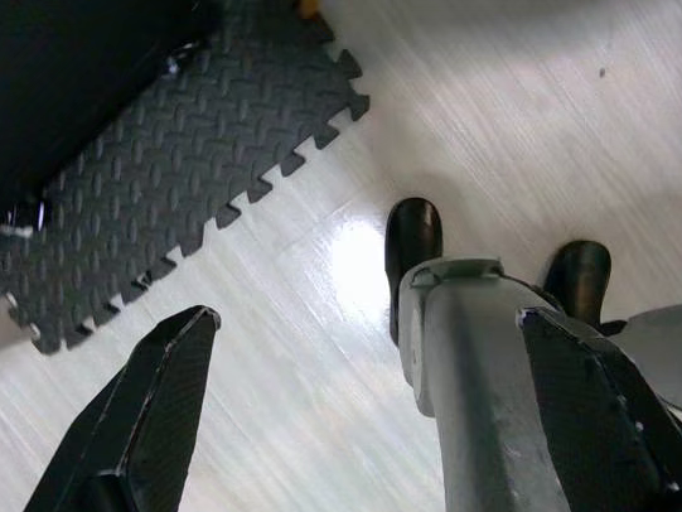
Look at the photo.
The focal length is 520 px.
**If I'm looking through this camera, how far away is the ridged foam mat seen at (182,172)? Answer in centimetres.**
The depth is 60.3 cm.

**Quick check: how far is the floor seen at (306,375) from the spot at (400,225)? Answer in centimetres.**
Roughly 22.9 cm.

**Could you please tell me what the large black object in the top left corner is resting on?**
A dark foam mat

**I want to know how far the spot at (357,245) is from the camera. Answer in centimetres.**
Depth: 64.0 cm.

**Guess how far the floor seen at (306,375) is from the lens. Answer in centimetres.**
Around 66.1 cm.

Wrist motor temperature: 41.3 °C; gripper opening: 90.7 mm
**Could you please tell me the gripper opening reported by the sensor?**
90.7 mm

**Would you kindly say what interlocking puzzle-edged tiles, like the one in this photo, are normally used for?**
Cushioning or protecting floors

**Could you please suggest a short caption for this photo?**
Robot gripper above a pale floor

